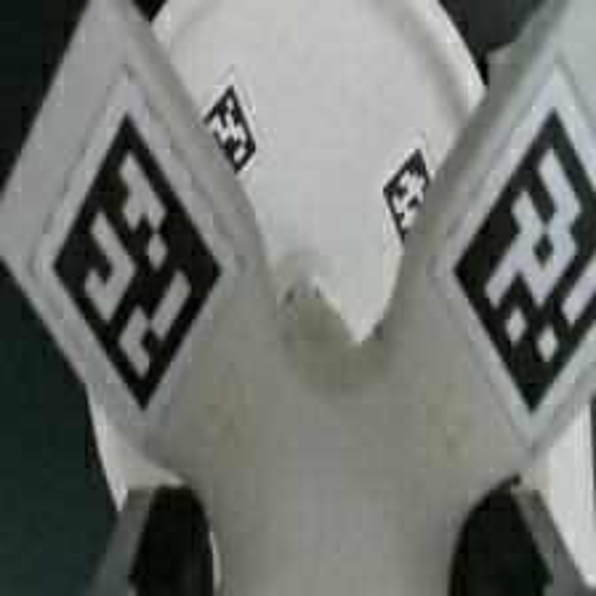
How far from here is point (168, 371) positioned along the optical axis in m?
0.07

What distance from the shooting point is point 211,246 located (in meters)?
0.06

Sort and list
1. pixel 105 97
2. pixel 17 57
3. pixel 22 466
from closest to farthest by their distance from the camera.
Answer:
1. pixel 105 97
2. pixel 17 57
3. pixel 22 466

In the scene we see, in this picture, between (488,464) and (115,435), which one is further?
(115,435)

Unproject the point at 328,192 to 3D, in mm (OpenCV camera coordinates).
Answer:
(13, -27, 200)

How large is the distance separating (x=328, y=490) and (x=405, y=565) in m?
0.02

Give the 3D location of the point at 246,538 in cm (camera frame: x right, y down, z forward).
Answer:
(-1.0, 2.4, 7.2)

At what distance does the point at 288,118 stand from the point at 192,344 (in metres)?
0.14

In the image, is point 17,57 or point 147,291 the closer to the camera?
point 147,291

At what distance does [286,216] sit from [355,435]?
0.14m

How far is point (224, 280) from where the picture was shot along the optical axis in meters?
0.06

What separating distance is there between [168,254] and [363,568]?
0.146 feet

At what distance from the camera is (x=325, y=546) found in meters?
0.07

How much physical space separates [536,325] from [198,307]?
51mm

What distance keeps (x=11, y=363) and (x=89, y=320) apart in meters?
0.18

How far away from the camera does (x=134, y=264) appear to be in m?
0.06

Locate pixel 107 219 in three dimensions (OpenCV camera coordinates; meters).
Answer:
(-0.028, -0.006, 0.061)

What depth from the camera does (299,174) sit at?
199mm

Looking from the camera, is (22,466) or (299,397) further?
(22,466)

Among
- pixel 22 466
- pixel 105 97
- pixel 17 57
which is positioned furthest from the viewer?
pixel 22 466

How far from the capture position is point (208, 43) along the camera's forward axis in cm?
19.0

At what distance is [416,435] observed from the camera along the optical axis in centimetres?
6.9

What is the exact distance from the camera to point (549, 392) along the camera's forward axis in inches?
2.57
